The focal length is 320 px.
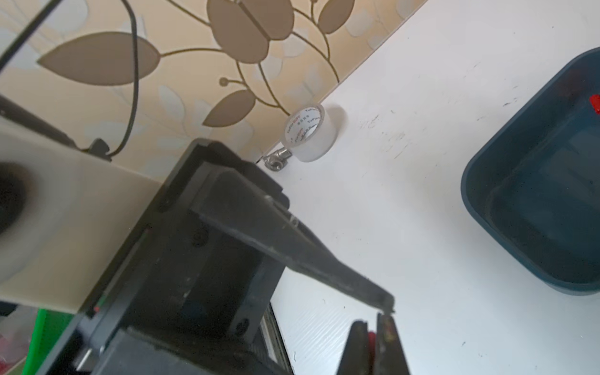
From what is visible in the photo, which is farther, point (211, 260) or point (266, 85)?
point (266, 85)

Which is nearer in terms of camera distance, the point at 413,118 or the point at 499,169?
the point at 499,169

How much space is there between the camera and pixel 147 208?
15.0cm

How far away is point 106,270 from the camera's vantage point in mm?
144

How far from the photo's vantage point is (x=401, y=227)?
1.368ft

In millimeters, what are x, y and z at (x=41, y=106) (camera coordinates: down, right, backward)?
(-124, -395, -594)

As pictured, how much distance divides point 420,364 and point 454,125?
29.3cm

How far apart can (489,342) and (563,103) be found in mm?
268

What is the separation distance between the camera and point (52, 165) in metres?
0.117

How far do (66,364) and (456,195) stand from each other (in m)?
0.377

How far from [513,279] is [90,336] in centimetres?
34.4

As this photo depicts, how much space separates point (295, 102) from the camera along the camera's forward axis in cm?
72.8

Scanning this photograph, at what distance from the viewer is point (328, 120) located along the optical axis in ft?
1.859

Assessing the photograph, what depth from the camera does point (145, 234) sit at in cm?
14.2

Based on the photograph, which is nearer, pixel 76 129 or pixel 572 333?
pixel 572 333

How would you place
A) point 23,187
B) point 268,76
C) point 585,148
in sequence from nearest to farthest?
point 23,187
point 585,148
point 268,76

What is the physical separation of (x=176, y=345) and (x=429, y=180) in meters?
0.372

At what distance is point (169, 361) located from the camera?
0.390 feet

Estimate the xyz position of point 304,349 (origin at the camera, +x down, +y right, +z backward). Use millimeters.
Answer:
(190, 12, -434)

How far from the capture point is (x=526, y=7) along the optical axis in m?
0.441

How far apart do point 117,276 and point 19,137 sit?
5.5 cm

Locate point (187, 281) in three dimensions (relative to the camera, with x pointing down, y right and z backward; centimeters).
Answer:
(3.2, -4.0, -13.7)

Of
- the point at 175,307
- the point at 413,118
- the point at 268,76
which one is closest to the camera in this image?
the point at 175,307
